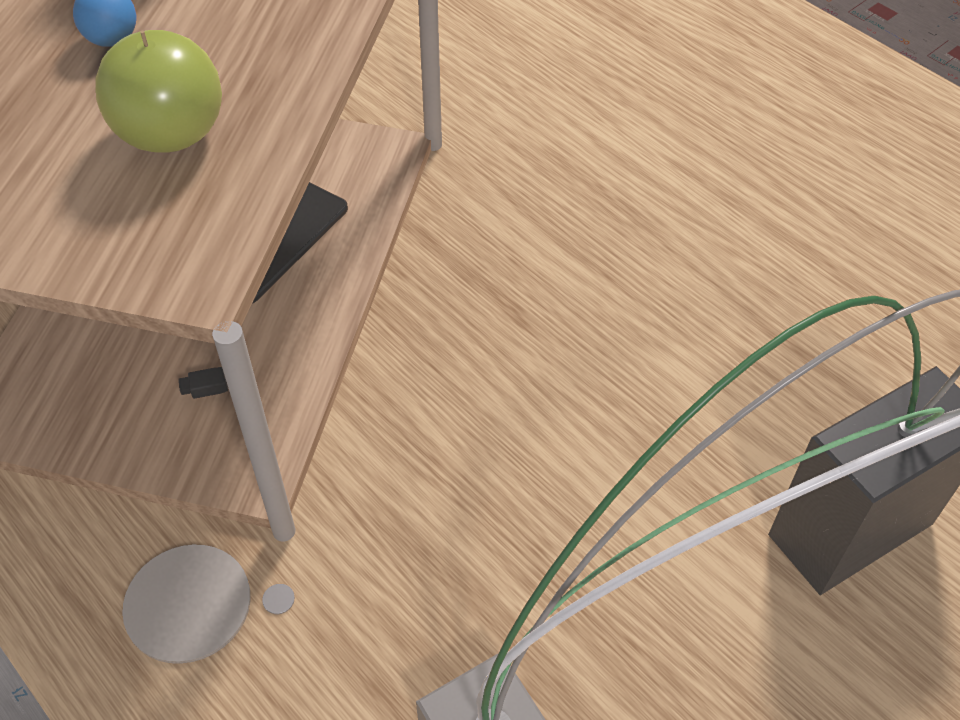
<question>How far from the camera would you say the coaster at (186,604) is?</question>
<answer>797mm</answer>
<question>How far does the coin at (278,599) sit from the plug at (204,383)?</question>
<answer>191mm</answer>
<question>i need the depth for the plug at (204,383)</question>
<answer>886mm</answer>
<question>How much distance lies between the coaster at (186,604) and the point at (460,73), point to point?</question>
<answer>628mm</answer>
<question>Please report the distance between the lens and the coin at (278,599).</question>
<answer>802mm</answer>
<question>Please determine how far apart the point at (778,419) and the point at (14,411) are.</question>
<answer>614mm</answer>
<question>From where the camera stands, is the point at (43,291) or the point at (459,661) closer?</question>
<answer>the point at (43,291)</answer>
<question>Depth of the point at (460,73) from the viewer?</question>
<answer>1161mm</answer>
